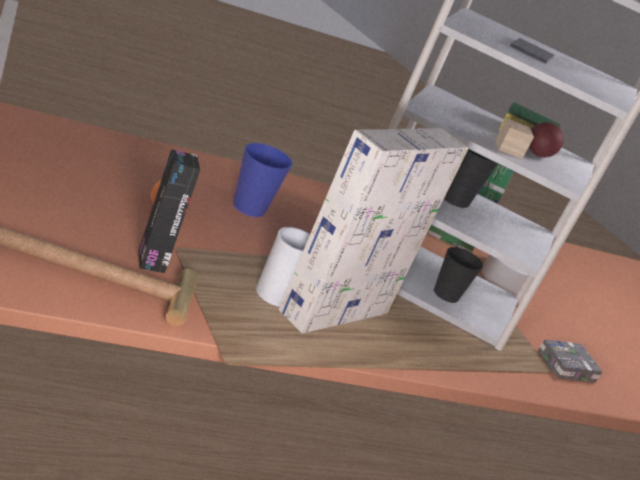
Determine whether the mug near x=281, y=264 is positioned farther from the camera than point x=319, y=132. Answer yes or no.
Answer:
No.
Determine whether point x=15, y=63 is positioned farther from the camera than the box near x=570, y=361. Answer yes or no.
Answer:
Yes.
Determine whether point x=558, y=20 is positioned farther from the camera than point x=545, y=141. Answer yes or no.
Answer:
Yes.
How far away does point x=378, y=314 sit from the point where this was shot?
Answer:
150 cm.
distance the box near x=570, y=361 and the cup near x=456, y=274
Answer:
24 cm.
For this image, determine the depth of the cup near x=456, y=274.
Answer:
157 cm.
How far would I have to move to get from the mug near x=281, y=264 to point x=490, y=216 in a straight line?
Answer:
42 cm.
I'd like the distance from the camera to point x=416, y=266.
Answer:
167 cm.
